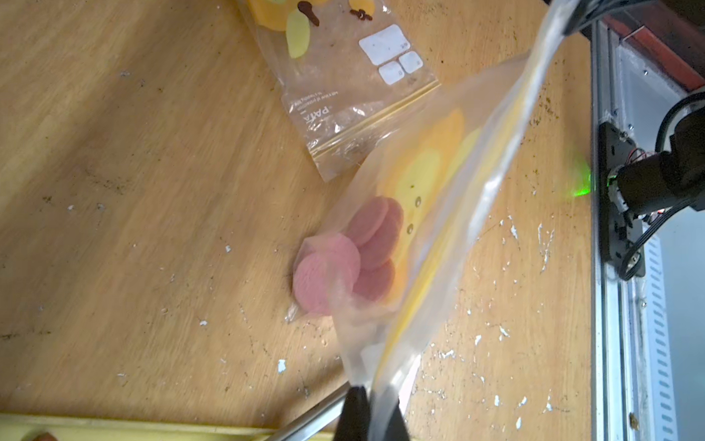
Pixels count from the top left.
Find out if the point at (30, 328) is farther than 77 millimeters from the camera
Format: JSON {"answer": true}
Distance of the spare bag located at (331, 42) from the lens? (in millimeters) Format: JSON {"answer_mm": 312}
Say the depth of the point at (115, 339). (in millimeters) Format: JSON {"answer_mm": 200}
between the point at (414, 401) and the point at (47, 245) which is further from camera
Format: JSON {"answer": "point at (414, 401)"}
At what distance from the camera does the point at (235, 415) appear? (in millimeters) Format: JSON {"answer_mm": 215}
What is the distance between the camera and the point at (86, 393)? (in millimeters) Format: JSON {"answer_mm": 190}
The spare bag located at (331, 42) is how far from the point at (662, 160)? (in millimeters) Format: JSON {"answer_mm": 391}
